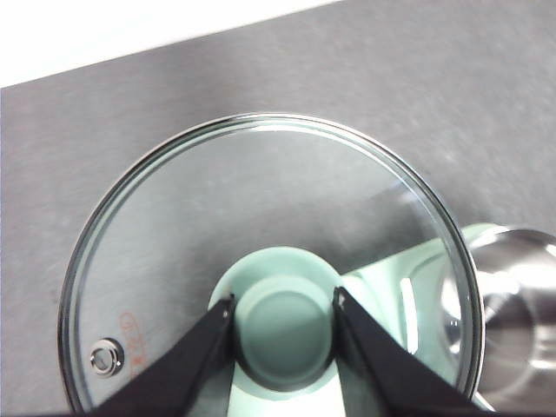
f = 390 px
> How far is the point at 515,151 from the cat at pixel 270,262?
I can't find the cat in this picture.
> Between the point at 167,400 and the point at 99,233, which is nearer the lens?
the point at 167,400
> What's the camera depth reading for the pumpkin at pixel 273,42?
I can't spot any pumpkin.
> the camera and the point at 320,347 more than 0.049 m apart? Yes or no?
yes
